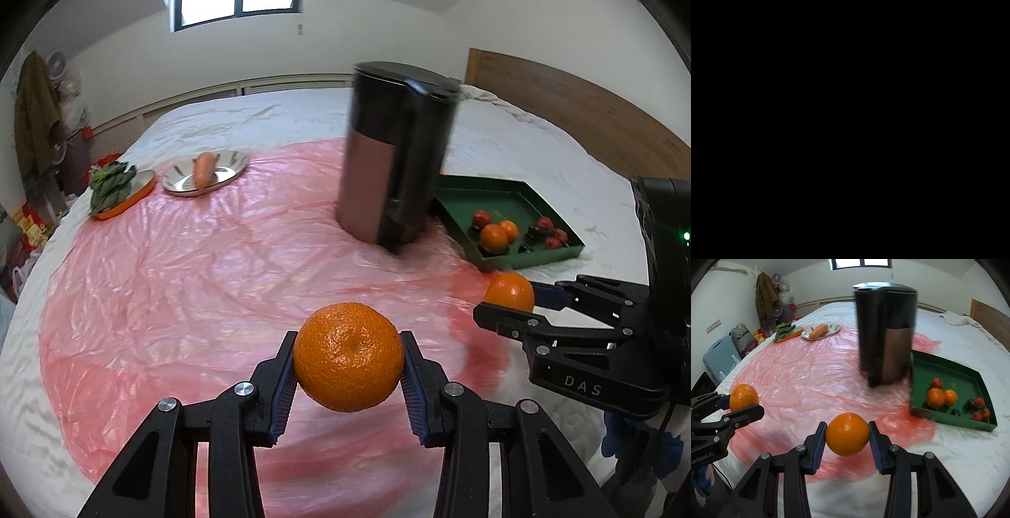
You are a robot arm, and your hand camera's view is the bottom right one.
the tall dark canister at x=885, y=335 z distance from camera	0.197 m.
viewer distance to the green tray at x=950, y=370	0.291 m.
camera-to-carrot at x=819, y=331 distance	0.490 m.
